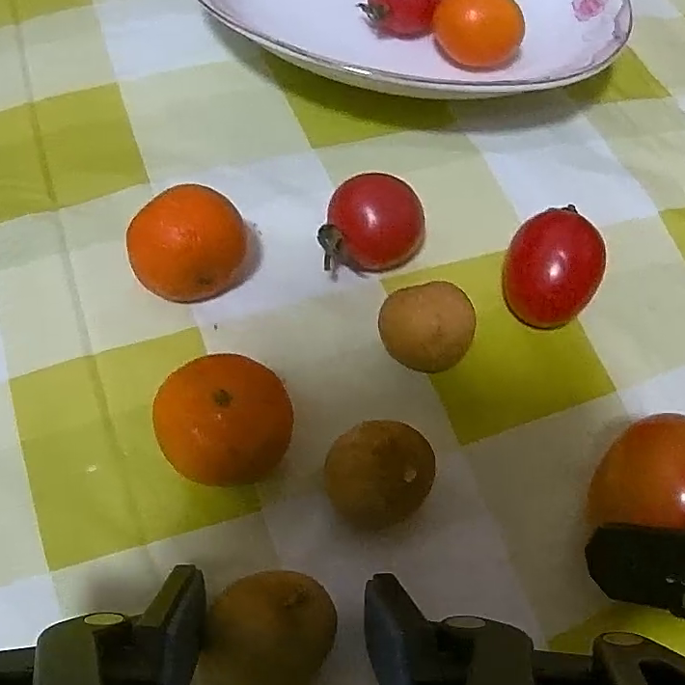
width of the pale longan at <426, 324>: 3 cm
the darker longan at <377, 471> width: 3 cm
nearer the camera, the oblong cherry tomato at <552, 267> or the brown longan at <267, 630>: the brown longan
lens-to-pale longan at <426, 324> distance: 19 cm
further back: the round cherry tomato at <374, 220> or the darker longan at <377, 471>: the round cherry tomato
